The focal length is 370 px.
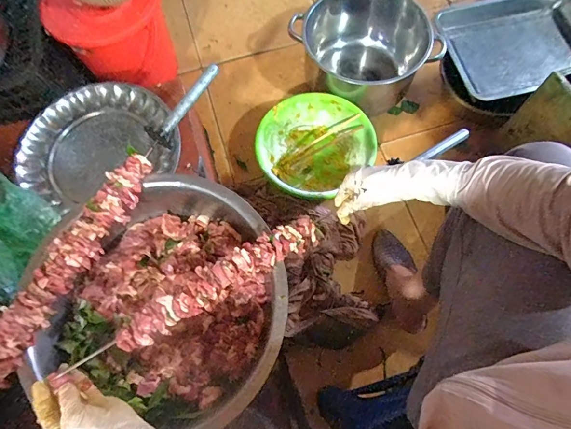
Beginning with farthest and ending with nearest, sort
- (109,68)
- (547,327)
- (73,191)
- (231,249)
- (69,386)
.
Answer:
(109,68) → (73,191) → (231,249) → (69,386) → (547,327)

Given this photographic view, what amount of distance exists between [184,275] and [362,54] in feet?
2.68

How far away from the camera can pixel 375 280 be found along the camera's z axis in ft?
2.80

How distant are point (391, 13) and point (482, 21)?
0.764 ft

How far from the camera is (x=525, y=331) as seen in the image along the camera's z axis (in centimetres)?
43.2

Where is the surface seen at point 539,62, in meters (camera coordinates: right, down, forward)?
(0.626, -0.373, 0.902)

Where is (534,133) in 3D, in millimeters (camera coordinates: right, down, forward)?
(504, -164, 743)

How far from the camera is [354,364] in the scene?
2.624ft

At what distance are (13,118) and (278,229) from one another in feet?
2.18

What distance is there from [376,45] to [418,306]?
0.74 metres

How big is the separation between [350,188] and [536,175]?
0.25 m

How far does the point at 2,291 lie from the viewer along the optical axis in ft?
2.05

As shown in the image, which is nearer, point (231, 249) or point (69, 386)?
point (69, 386)

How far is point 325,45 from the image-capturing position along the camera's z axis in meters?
1.05

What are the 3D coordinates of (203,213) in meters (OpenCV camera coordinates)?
(-0.154, -0.001, 0.693)

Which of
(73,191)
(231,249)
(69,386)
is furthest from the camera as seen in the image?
(73,191)

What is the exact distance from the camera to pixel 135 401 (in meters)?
0.55

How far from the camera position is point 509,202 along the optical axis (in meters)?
0.43

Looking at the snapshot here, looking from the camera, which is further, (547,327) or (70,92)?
(70,92)

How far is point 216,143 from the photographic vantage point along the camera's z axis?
1.00 meters

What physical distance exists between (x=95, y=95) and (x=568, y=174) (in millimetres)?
845

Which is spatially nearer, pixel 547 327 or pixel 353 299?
pixel 547 327

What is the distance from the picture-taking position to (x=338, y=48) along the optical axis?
1.04m
